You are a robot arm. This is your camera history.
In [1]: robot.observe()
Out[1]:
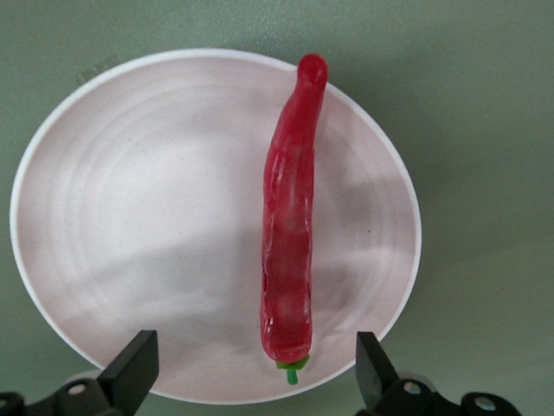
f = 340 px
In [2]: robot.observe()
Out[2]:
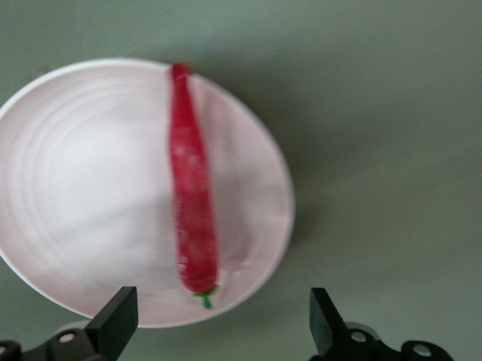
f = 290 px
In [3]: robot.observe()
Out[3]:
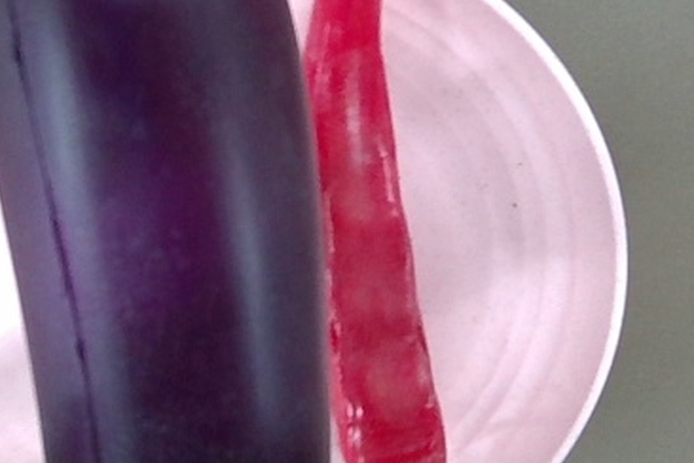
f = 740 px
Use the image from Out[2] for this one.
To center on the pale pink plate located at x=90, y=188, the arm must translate left.
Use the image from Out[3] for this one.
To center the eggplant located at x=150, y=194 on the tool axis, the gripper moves 0 centimetres left and 7 centimetres up.
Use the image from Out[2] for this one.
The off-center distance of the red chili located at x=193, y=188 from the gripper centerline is 2 centimetres left.
